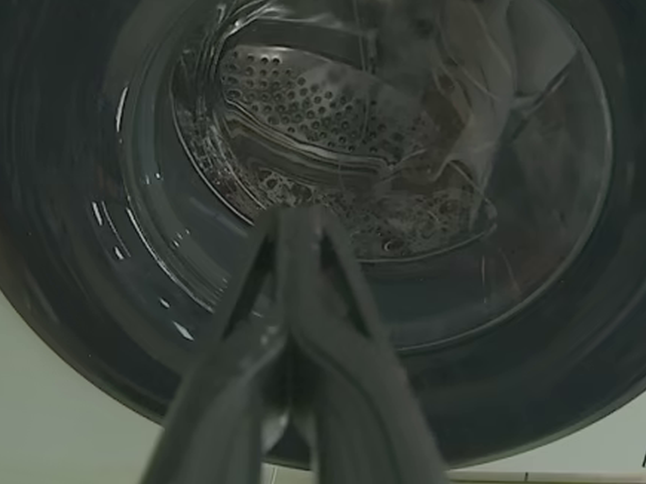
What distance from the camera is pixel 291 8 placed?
436 millimetres

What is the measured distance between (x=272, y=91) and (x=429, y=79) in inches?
4.09

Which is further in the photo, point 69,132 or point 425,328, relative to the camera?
point 425,328

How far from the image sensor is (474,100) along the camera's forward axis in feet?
1.501

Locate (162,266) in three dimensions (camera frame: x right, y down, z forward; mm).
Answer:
(-115, 18, 510)

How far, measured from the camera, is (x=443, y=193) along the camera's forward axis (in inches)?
19.86

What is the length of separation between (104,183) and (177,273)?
93 millimetres

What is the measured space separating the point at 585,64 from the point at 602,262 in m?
0.130

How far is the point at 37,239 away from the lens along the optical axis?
45.7 centimetres

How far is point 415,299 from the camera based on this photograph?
1.764 feet

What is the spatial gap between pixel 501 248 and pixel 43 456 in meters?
0.435

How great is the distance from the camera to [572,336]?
0.495 m

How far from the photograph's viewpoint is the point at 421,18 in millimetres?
428

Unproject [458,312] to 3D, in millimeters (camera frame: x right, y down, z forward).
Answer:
(97, 51, 527)

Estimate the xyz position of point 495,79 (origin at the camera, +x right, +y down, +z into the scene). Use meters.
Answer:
(0.105, -0.099, 0.441)

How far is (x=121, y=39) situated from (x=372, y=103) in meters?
0.167

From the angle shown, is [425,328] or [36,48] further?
[425,328]

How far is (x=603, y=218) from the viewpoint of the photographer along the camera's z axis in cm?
45.1

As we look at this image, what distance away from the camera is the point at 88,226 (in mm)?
467

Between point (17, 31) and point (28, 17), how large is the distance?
11 mm
